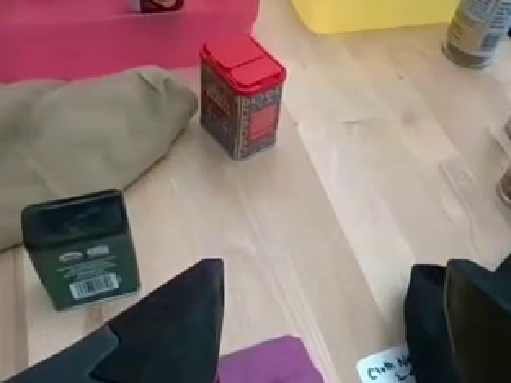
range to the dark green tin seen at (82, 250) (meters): 0.308
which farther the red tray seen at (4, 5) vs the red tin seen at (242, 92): red tray
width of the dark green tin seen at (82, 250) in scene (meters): 0.056
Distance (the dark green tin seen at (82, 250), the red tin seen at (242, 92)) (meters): 0.163
